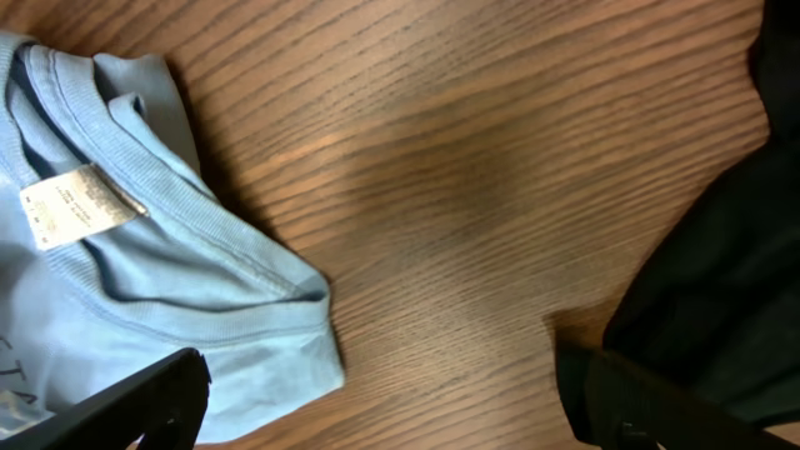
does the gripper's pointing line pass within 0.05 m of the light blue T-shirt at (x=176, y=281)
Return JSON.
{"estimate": false}
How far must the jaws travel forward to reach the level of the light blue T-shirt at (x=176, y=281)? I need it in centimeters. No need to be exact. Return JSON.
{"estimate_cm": 10}
